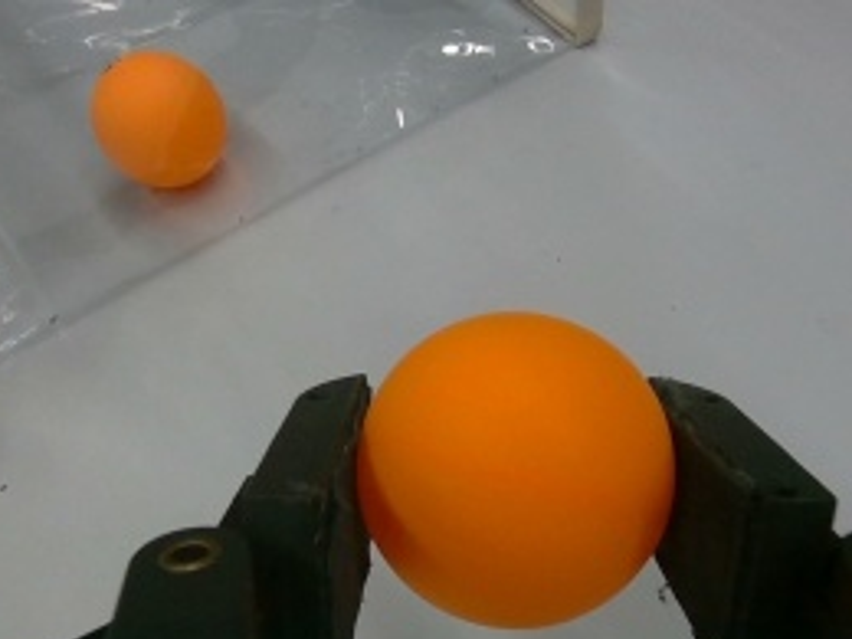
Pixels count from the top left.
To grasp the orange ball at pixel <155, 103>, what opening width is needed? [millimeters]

38 mm

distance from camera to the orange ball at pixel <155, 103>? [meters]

0.21 m

